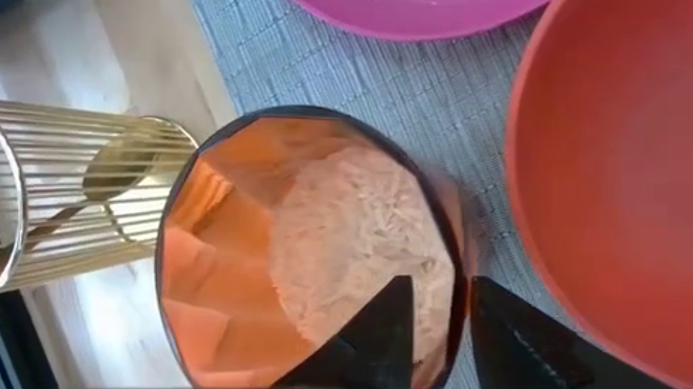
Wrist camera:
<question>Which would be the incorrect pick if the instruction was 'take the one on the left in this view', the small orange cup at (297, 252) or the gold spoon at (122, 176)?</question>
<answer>the small orange cup</answer>
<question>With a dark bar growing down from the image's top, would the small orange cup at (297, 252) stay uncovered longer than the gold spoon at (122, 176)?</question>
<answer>yes</answer>
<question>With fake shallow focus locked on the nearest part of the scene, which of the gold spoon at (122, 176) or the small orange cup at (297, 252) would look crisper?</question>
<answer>the small orange cup</answer>
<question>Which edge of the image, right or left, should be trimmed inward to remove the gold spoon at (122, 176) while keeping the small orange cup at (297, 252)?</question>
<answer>left</answer>
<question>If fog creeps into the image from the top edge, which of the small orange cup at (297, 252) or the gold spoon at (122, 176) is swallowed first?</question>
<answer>the gold spoon</answer>
